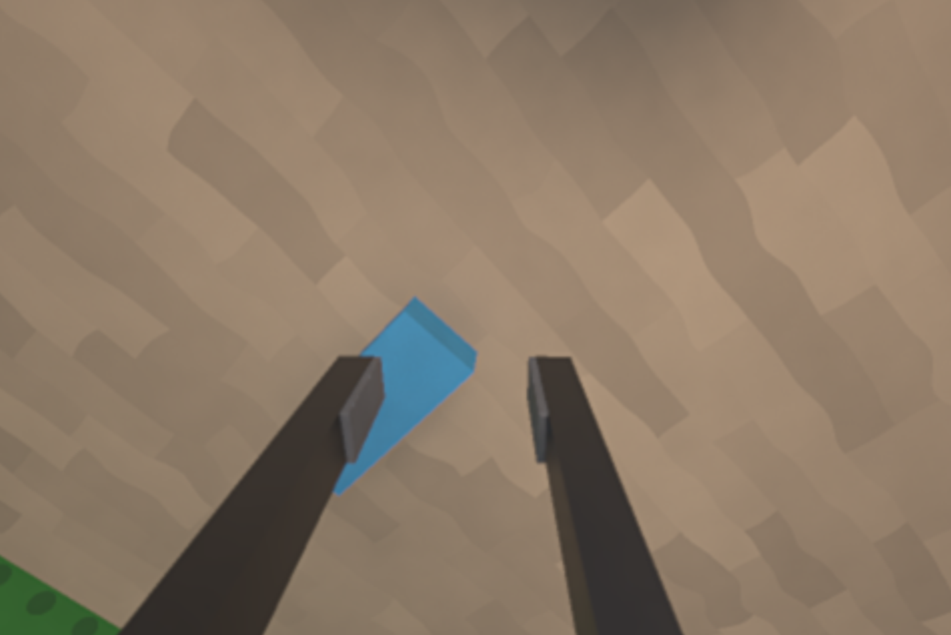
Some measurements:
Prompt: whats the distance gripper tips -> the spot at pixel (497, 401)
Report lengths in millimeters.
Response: 75

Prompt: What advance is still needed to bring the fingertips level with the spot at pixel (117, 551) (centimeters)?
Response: 6.6

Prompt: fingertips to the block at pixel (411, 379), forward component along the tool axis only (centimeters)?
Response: 4.1

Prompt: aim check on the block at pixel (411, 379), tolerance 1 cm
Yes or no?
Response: no

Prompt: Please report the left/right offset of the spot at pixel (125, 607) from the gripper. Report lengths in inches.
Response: 8.1 left

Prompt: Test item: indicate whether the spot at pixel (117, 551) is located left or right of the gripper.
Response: left

